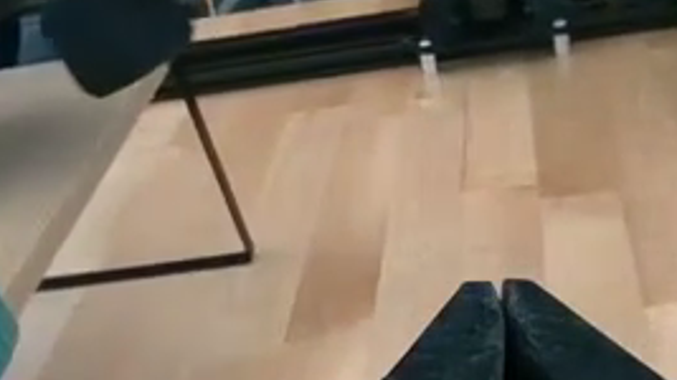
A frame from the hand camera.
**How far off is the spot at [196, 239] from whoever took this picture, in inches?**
21.3 inches

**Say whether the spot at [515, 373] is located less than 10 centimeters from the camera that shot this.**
yes

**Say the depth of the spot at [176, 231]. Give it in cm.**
55.7 centimeters

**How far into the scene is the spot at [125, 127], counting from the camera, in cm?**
37.8 centimeters

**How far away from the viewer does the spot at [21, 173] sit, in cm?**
34.5 centimeters

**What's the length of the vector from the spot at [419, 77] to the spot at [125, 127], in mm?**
324 millimeters

